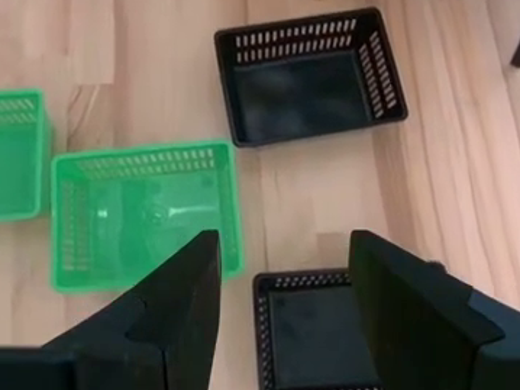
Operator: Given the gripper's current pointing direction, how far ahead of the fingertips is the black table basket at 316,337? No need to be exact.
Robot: 0.23 m.
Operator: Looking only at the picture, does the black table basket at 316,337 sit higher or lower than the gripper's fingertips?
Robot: Lower.
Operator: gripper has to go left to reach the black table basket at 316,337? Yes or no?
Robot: No.
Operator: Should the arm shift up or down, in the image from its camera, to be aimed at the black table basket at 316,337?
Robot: Down.
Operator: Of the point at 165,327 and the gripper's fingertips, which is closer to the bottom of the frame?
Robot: The point at 165,327.
